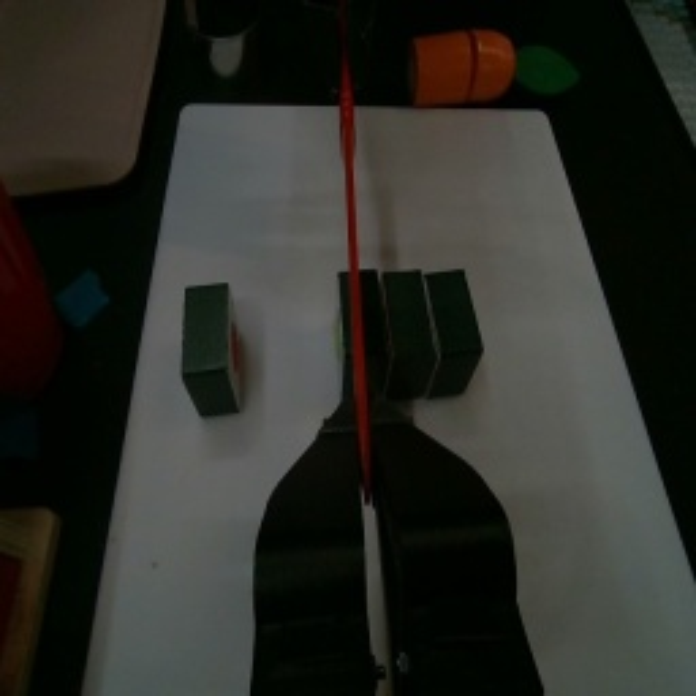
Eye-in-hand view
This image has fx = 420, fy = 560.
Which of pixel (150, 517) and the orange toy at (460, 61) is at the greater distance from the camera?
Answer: The orange toy at (460, 61)
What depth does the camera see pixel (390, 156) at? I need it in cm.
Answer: 29.0 centimeters
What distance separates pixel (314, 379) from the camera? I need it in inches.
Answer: 8.9 inches
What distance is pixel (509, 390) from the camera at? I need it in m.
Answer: 0.231 meters
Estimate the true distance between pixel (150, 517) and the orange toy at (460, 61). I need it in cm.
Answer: 29.3 centimeters
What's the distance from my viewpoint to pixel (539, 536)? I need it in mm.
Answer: 201 millimeters
